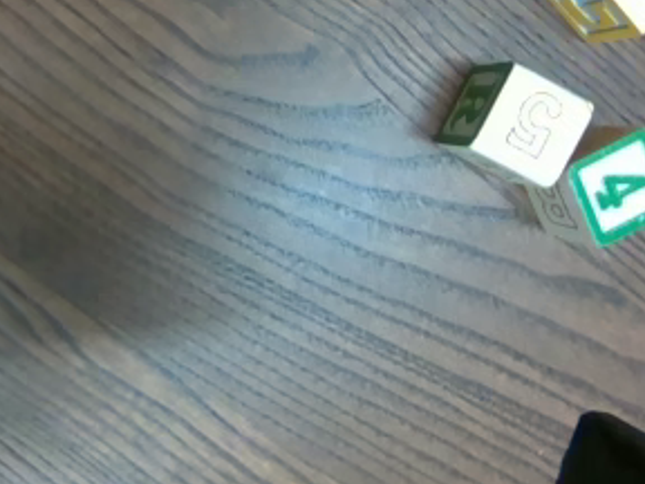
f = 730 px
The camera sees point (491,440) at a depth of 29 cm.
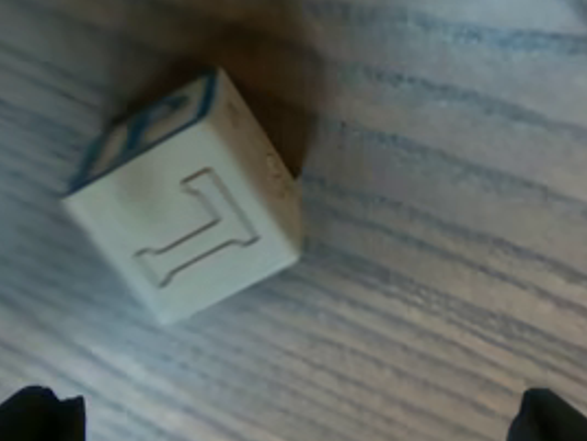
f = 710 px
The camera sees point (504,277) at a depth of 16 cm.
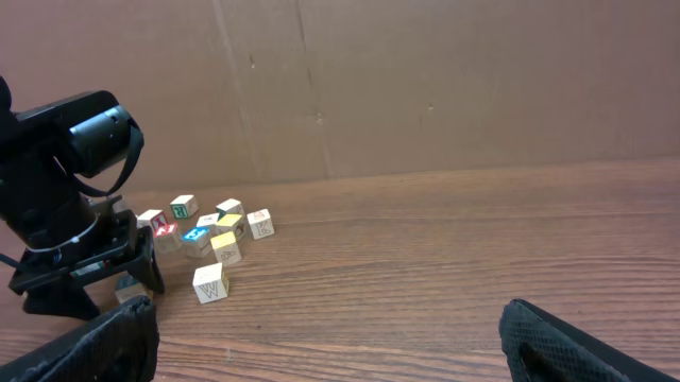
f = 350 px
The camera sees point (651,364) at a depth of 25 cm.
